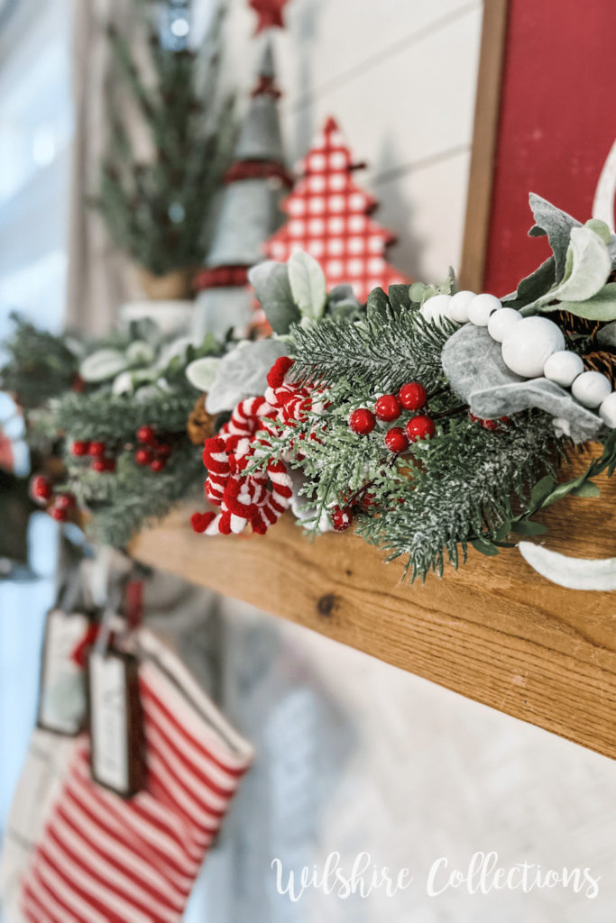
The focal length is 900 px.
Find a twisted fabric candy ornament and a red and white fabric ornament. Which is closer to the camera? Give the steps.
Twisted fabric candy ornament: at (238, 454), depth ~ 59.2 cm
Red and white fabric ornament: at (335, 220), depth ~ 95.3 cm
Depths: 59.2 < 95.3
Answer: twisted fabric candy ornament
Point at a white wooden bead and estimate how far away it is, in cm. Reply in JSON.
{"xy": [531, 345], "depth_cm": 50.6}
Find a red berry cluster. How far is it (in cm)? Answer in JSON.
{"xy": [393, 413], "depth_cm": 53.3}
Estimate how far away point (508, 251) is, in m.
0.832
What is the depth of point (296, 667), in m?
1.261
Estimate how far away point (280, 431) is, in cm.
57.9
